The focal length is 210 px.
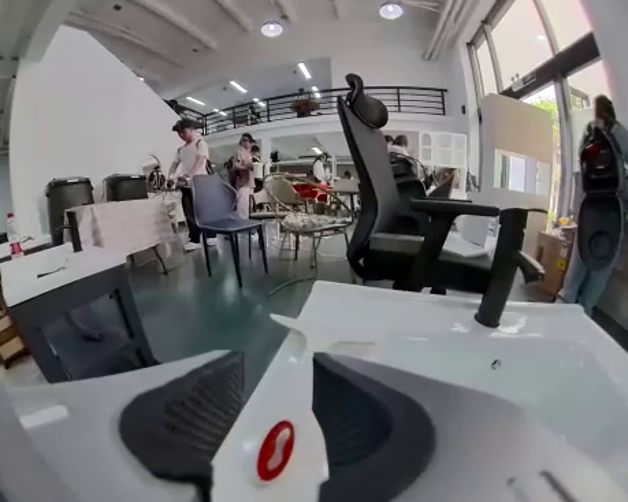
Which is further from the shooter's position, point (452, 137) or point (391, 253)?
point (452, 137)

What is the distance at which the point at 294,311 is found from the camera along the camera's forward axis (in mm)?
1165

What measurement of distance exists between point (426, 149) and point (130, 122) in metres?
5.300

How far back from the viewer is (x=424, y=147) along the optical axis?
11.843 ft

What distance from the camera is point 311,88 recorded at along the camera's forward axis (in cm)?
510.1

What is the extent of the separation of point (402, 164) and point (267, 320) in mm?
1201

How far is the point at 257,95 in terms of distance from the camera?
5.395m

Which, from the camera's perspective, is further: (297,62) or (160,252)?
(297,62)

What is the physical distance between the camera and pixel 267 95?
5.429 metres

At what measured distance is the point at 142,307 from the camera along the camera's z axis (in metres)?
0.998

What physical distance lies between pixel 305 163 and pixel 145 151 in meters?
4.232

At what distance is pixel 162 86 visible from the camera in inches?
165.89

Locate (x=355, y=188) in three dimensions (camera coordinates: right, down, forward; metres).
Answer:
(0.275, -0.410, 1.334)

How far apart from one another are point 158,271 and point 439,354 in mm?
2029

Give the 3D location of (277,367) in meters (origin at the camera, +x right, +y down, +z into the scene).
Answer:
(-0.037, 0.128, 0.206)

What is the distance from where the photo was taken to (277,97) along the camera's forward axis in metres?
5.178

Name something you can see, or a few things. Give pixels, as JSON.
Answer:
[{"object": "squeegee", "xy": [264, 450]}]

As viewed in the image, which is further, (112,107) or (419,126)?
(419,126)
